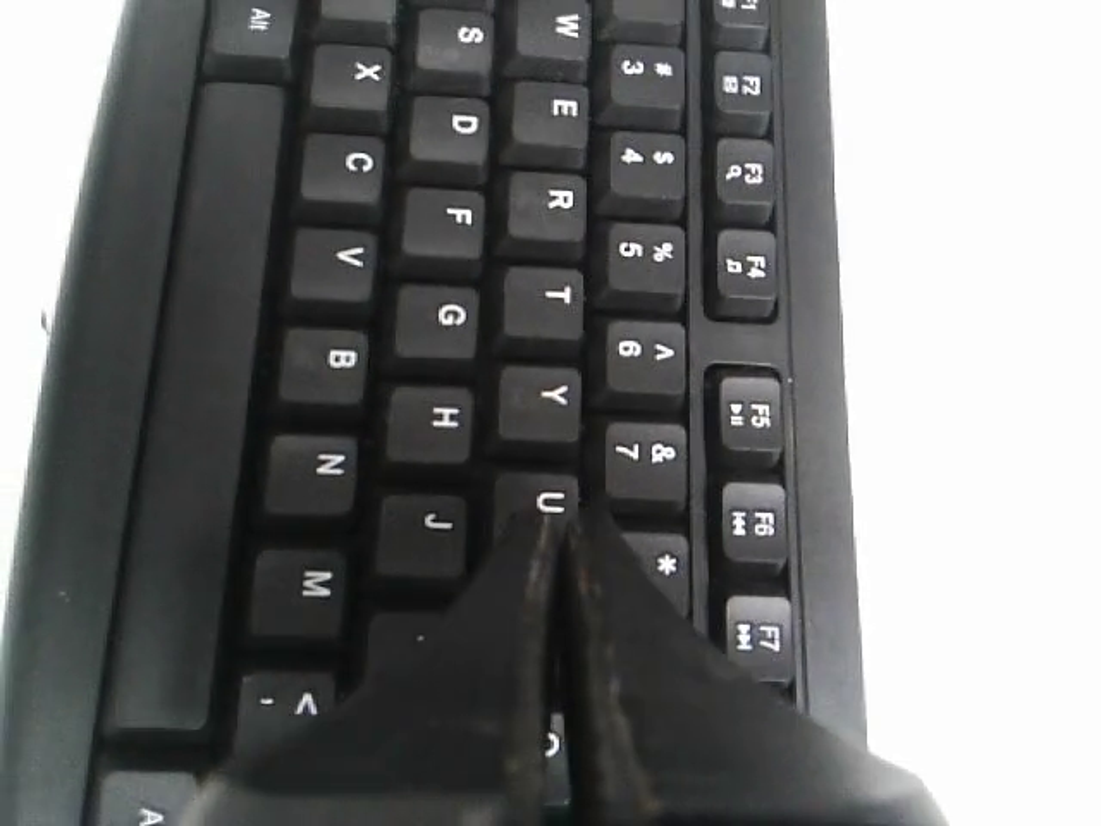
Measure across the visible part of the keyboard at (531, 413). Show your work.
Physical size ≈ 14.5 cm
Endpoints: (40, 413), (843, 413)
Apparent size = 843 − 40 = 803 px
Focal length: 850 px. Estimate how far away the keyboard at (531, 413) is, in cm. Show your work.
Distance from the camera = focal length × physical size ÷ apparent size = 850 × 14.5 ÷ 803 = 15.3 cm
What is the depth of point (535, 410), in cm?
15.0
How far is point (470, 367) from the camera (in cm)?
15.3
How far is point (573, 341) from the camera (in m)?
0.154
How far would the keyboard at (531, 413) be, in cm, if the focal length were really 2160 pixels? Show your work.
Distance from the camera = focal length × physical size ÷ apparent size = 2160 × 14.5 ÷ 803 = 39.0 cm
